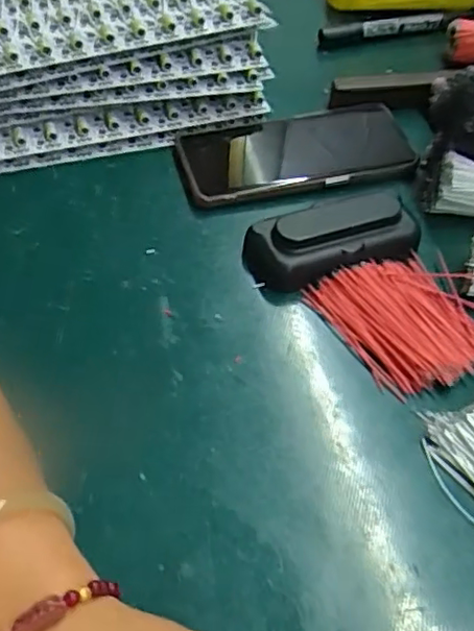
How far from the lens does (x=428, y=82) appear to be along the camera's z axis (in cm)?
48.9

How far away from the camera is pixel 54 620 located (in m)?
0.205

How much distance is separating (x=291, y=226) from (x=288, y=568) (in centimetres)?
19.9

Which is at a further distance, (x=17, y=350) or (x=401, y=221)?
(x=401, y=221)

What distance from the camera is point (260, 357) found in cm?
36.0

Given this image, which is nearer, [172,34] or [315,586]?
[315,586]

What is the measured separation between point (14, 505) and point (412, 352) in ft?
0.729

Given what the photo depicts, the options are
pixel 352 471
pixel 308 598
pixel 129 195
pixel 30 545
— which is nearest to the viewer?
pixel 30 545

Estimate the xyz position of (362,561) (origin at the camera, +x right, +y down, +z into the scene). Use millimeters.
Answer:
(58, 114, 286)

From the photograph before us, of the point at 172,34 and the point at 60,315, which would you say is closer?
the point at 60,315

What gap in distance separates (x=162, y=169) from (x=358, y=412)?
0.231 m

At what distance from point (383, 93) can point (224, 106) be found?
11.8cm

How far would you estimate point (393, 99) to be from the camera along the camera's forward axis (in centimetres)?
49.0

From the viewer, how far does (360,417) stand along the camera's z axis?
336 millimetres

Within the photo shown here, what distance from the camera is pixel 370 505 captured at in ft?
0.998

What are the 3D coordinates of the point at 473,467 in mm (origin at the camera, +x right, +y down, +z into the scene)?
(118, 76, 313)

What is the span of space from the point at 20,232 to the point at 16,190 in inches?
1.70

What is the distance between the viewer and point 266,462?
316 mm

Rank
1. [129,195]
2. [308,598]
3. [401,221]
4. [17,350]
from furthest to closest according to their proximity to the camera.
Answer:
[129,195], [401,221], [17,350], [308,598]

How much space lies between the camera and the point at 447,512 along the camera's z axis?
0.304 meters

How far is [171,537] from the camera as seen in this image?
28.9 centimetres

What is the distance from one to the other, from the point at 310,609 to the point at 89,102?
363 mm

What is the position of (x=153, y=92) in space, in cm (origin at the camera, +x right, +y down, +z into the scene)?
(-6.0, -15.9, 46.5)
